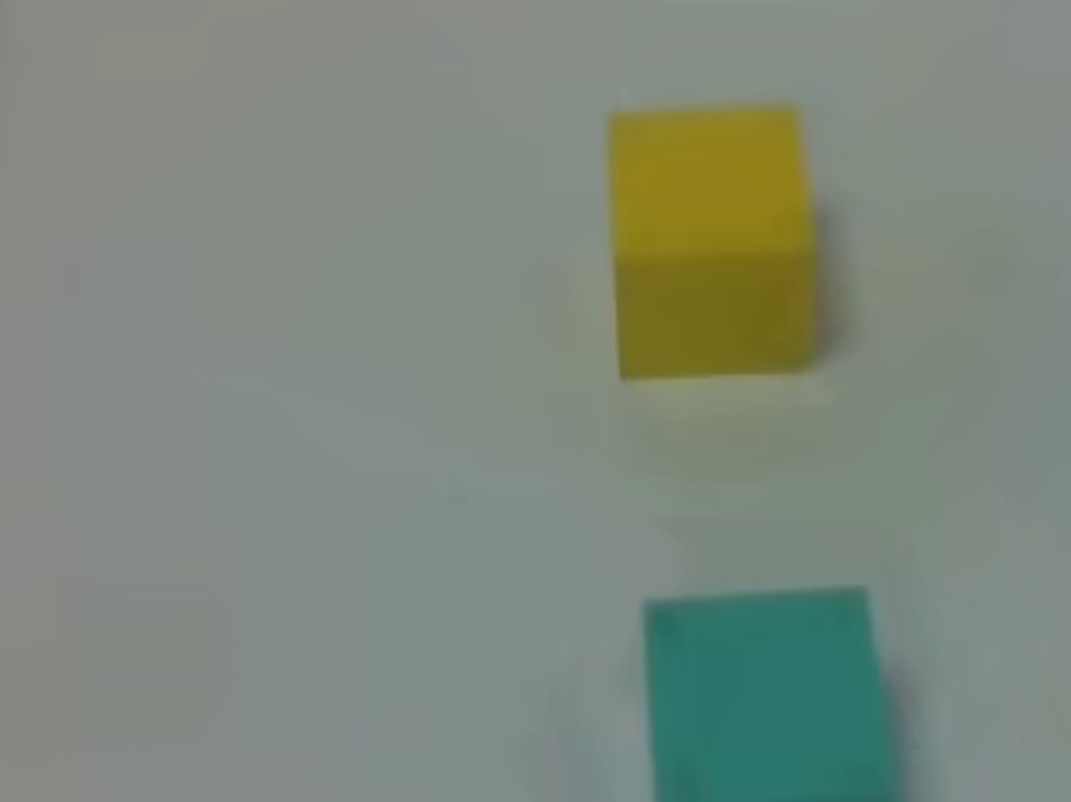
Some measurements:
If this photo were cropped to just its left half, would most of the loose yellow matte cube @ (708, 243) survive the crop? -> No
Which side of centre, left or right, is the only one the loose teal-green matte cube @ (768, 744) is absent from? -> Left
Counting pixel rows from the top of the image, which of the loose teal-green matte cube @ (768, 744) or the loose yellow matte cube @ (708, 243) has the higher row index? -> The loose teal-green matte cube
